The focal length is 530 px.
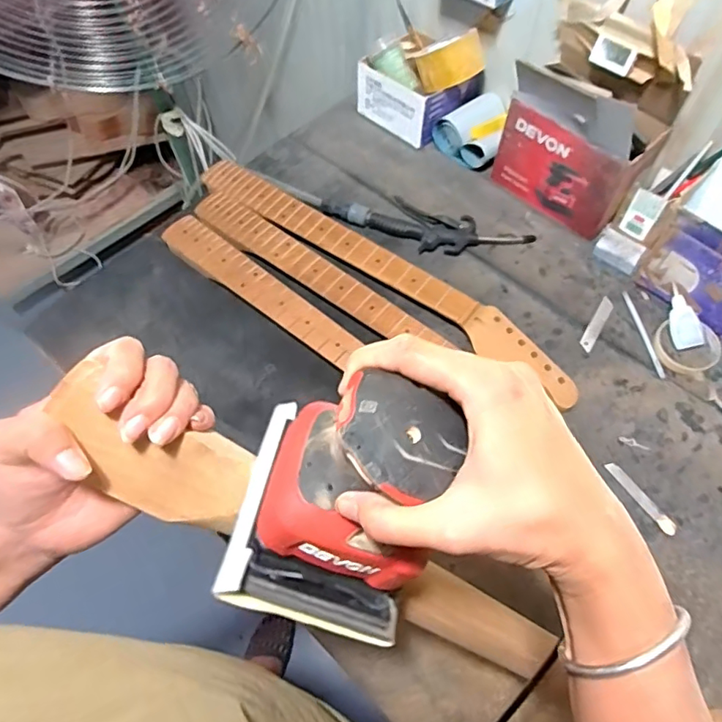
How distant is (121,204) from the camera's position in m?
1.718

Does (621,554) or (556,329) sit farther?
(556,329)

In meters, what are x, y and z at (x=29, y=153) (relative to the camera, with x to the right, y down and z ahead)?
(-0.967, -0.606, 1.647)

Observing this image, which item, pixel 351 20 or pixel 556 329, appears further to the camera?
pixel 351 20

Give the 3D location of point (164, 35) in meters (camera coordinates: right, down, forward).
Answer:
(-0.376, -0.625, 1.072)

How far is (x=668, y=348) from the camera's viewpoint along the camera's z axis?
699 mm

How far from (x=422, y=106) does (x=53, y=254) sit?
1319mm

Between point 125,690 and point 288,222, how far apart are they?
2.213 feet

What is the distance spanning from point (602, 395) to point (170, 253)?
0.632m

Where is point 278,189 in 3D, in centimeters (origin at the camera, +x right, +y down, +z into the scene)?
(-12.4, -26.1, 82.9)

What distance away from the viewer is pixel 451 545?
225 millimetres

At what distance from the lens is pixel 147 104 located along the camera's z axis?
170.6 centimetres

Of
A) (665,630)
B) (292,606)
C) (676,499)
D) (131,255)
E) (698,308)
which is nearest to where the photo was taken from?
(665,630)

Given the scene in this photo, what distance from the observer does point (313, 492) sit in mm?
269

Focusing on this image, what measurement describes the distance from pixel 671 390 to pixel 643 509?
17.0 centimetres

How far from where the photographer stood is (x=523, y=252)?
0.789 metres

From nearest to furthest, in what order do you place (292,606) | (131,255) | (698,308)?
(292,606) < (698,308) < (131,255)

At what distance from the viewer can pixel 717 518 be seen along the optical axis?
1.924 feet

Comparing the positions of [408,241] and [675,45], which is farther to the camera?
[408,241]

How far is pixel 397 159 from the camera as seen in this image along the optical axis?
884 millimetres

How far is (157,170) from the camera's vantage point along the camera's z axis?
193.7 cm

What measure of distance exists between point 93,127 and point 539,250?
58.18 inches

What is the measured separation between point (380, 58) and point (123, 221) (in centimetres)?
115.0
